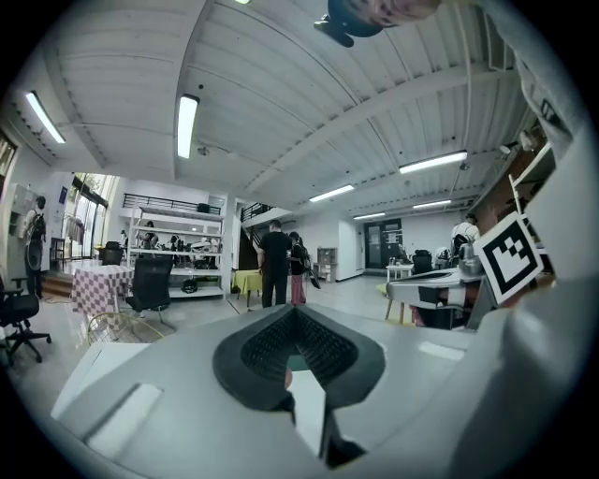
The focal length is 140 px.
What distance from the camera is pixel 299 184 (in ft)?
12.735

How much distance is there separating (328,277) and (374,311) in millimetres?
3014

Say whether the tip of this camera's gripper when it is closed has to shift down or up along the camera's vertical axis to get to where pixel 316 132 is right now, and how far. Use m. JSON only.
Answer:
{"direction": "up", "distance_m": 1.733}

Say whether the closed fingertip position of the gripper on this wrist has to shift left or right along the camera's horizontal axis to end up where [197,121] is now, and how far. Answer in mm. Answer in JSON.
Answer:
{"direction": "left", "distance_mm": 1513}

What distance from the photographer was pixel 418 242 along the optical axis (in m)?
4.833

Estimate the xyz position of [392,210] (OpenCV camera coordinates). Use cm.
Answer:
(386.3, -114.2, 508.3)

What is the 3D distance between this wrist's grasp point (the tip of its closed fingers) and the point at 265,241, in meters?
2.147

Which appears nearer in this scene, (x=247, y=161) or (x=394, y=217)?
(x=247, y=161)

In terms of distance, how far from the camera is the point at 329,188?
4.050 metres

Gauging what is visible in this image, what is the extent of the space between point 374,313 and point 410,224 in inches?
189.70

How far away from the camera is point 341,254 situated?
552.3 centimetres

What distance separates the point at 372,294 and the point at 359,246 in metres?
3.291

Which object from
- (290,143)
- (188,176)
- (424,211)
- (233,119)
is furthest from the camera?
(424,211)

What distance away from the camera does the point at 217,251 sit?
3428 mm

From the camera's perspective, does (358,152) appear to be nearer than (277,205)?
Yes

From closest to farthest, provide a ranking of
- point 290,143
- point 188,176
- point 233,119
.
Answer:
point 233,119
point 290,143
point 188,176

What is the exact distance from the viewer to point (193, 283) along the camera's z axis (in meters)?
2.708

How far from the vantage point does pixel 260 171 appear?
3166mm

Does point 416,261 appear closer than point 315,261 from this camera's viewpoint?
Yes

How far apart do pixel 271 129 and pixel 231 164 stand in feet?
4.496

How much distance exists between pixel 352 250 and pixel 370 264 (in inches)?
50.45

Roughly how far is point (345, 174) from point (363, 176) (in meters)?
0.491

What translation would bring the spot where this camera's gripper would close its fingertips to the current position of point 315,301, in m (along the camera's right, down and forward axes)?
(0.430, 1.462, 3.078)

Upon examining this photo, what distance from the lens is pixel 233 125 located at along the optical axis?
1.749m

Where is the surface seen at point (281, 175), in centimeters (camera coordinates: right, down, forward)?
(-40.4, -157.0, 336.4)

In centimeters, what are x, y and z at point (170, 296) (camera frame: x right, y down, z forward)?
(-258.8, 119.1, 221.2)

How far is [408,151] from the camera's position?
6.932 feet
